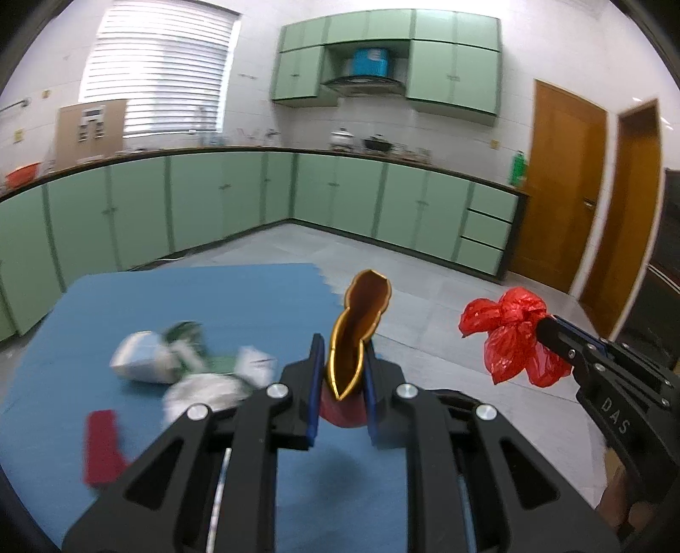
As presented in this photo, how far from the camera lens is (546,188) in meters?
1.847

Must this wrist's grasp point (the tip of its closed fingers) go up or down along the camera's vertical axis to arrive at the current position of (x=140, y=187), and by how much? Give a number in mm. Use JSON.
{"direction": "up", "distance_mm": 605}

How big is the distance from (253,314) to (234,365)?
0.110 meters

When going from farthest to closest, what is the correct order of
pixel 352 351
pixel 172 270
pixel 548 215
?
pixel 548 215 > pixel 172 270 > pixel 352 351

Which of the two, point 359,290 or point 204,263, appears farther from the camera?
point 204,263

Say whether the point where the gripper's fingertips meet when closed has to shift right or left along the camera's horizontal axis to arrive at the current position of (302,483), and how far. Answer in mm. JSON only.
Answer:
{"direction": "left", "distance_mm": 33}

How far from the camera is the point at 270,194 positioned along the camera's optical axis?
2323mm

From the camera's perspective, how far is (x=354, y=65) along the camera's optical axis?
6.556 ft

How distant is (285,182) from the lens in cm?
245.8

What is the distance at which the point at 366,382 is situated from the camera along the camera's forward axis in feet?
0.299

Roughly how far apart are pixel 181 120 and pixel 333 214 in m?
1.727

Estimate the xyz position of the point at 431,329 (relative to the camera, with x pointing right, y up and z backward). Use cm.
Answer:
(45.7, -26.1, -128.2)

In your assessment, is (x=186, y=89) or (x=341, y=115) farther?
(x=341, y=115)

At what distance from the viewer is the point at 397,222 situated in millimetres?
2193

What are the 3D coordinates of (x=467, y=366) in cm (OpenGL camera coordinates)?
(56.8, -39.6, -104.6)

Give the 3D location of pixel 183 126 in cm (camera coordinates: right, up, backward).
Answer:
(-139.2, 133.4, -167.8)

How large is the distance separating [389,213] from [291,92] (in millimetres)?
1746

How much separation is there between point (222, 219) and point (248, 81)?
1.611 meters

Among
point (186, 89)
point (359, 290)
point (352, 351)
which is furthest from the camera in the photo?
point (186, 89)

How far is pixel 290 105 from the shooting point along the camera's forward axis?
261.6 centimetres

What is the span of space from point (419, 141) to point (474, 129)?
1.928 feet

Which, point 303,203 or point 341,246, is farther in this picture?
point 303,203

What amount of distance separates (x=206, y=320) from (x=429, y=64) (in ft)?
8.070

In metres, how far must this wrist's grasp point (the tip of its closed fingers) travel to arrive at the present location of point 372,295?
0.033

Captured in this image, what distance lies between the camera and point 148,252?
1396 mm

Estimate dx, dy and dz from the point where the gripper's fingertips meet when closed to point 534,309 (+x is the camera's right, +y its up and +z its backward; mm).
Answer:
(129, 15, -10)

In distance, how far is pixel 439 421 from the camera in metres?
0.062
